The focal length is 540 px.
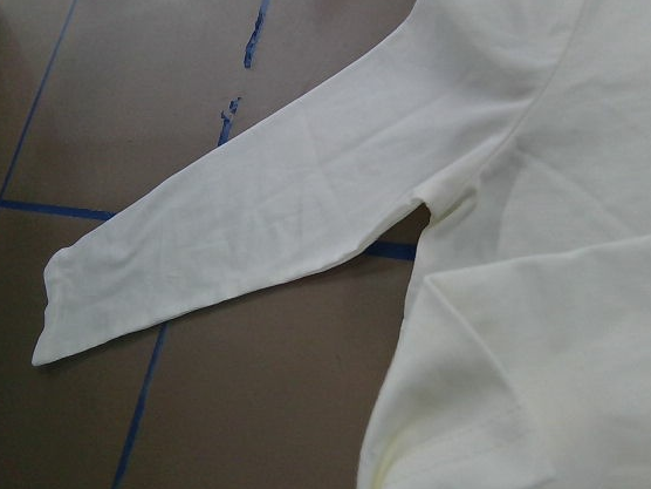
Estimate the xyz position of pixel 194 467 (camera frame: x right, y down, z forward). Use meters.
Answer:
(-0.088, 0.150, 0.365)

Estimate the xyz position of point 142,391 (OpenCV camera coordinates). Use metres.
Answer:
(-0.143, 0.114, 0.421)

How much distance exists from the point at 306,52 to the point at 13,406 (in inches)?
17.04

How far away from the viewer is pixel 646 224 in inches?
9.79

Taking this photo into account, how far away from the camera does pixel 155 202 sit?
486mm

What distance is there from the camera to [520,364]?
25.4 cm

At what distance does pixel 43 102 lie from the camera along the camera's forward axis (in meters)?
0.70

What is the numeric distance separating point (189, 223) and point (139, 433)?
167mm

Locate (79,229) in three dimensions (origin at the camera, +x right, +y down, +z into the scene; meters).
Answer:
(-0.251, -0.016, 0.551)

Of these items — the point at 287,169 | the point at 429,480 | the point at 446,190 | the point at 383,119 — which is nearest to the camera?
the point at 429,480

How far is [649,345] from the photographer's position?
22.8cm

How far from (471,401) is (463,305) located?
69 millimetres

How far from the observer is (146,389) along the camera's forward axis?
0.42m

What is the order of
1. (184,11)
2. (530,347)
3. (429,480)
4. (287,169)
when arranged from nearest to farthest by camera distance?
(429,480), (530,347), (287,169), (184,11)

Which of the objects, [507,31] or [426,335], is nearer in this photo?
[426,335]

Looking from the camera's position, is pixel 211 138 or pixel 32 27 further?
pixel 32 27

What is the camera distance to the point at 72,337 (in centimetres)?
49.6

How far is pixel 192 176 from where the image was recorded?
0.46 m

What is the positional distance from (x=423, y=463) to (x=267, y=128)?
0.985 feet

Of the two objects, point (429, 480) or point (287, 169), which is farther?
point (287, 169)

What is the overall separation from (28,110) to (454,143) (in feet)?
2.07

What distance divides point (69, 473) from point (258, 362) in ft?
0.70

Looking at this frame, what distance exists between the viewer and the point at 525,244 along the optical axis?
28.0 cm
